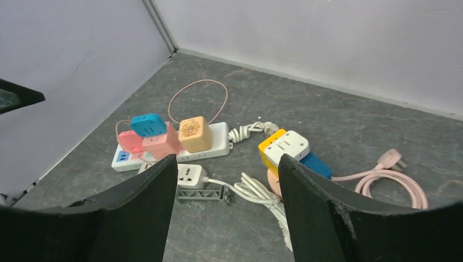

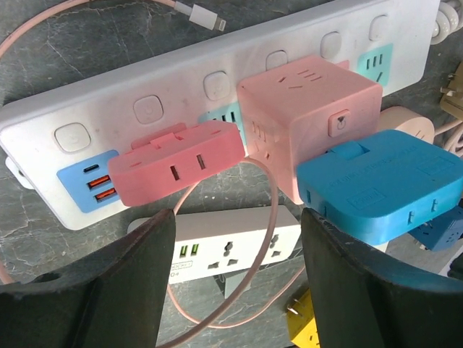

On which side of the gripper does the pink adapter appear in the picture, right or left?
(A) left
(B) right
(B) right
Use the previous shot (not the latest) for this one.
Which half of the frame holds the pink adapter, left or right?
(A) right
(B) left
(B) left
